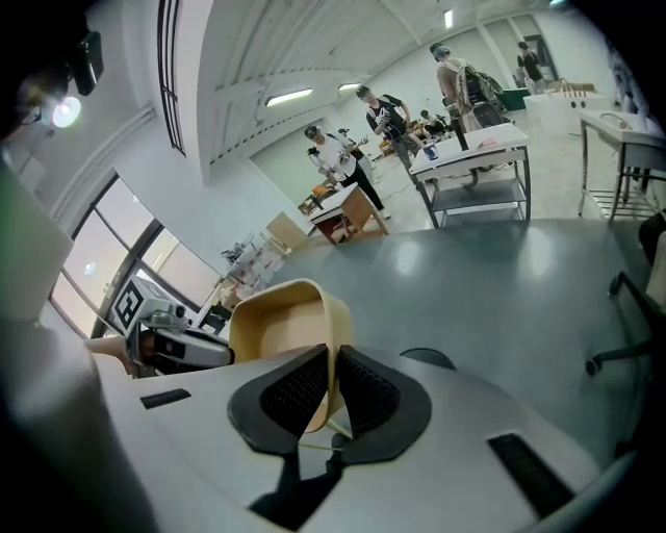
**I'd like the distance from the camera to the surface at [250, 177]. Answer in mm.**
About 3176 mm.

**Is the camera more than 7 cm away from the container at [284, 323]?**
yes

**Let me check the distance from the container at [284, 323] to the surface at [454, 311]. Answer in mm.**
About 804 mm, straight-line.

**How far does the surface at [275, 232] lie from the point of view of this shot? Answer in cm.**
354.6 cm, roughly.

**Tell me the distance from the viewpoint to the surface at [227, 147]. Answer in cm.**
The camera is 248.1 cm from the surface at [227, 147].

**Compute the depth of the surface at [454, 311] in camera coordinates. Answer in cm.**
It's about 63.1 cm away.

